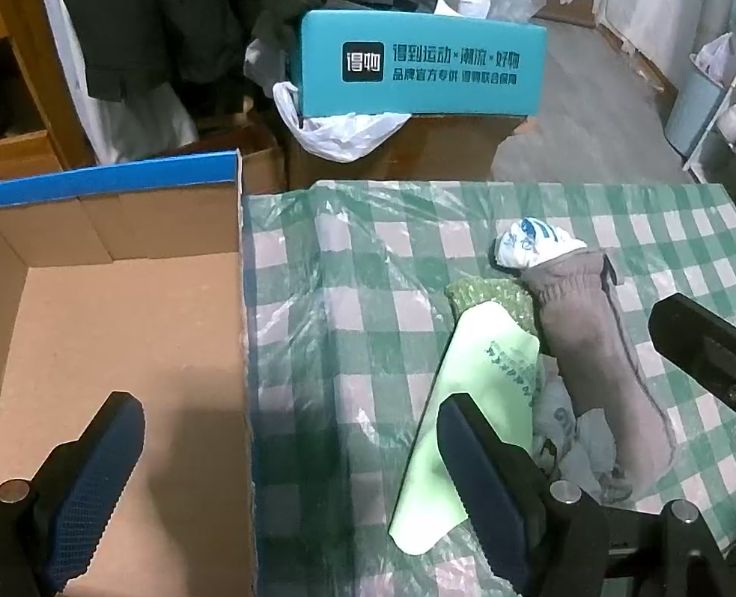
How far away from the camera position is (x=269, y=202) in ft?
1.275

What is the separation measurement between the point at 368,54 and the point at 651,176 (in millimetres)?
1019

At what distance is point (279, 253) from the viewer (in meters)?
0.371

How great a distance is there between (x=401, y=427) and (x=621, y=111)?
1.413 metres

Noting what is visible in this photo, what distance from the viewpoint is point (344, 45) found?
1.585 feet

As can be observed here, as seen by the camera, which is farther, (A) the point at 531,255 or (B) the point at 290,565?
(A) the point at 531,255

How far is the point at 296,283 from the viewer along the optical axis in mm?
354

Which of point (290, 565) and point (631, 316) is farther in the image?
point (631, 316)

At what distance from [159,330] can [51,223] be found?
0.125 metres

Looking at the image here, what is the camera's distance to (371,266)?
36.9cm

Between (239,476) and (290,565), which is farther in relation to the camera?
(239,476)

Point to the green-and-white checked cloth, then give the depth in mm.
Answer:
(352, 310), 344 mm

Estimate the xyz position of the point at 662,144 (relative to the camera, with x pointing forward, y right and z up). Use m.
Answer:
(1.200, 0.977, 0.467)

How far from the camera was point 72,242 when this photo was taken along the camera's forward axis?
320mm

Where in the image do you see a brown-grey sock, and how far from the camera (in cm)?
[606,362], 32.8 cm

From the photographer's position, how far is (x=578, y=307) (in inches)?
13.38

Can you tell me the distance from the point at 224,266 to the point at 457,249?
0.201 metres

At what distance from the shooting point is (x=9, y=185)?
0.250 m

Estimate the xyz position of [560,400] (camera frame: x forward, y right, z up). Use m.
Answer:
(0.300, 0.138, -0.072)

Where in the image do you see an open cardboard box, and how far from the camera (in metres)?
(112, 340), 0.321 metres

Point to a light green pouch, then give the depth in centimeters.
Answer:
(493,369), 32.2 centimeters

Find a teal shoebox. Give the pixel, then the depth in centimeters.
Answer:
(419, 66), 52.4 centimeters
